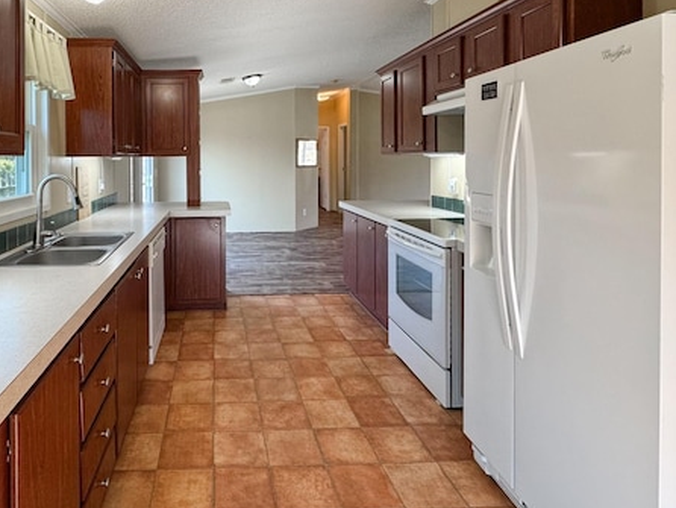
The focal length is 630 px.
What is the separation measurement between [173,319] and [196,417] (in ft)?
6.77

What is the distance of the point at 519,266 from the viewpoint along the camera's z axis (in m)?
2.07

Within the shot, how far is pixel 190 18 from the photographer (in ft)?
14.9

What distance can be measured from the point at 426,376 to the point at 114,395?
1790 millimetres

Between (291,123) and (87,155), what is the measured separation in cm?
672

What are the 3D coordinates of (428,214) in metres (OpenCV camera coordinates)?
(0.65, -0.29, 4.57)

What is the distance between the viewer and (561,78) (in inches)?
72.5

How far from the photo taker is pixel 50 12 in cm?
375

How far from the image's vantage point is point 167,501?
2.42 m

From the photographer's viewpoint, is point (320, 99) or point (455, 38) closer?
point (455, 38)

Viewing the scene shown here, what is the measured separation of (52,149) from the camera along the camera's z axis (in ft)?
12.5

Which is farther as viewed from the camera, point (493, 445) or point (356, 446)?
point (356, 446)

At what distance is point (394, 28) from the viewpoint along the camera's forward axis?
237 inches

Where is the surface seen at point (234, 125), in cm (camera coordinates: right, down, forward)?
(-180, -223, 1065)

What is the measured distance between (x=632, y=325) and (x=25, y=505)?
145 cm

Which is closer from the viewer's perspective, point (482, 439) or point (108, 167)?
point (482, 439)

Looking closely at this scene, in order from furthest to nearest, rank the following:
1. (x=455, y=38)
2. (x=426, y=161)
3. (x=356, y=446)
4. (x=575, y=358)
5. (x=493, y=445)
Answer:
(x=426, y=161) → (x=455, y=38) → (x=356, y=446) → (x=493, y=445) → (x=575, y=358)

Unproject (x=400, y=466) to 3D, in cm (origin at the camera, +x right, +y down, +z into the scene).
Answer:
(26, 90, 273)

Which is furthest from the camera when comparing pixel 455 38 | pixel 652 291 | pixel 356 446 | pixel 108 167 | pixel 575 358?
pixel 108 167

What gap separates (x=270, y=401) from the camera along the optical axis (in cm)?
343

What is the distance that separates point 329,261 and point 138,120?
332 centimetres

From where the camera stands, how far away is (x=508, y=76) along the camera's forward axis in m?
2.17

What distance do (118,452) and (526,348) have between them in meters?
1.75
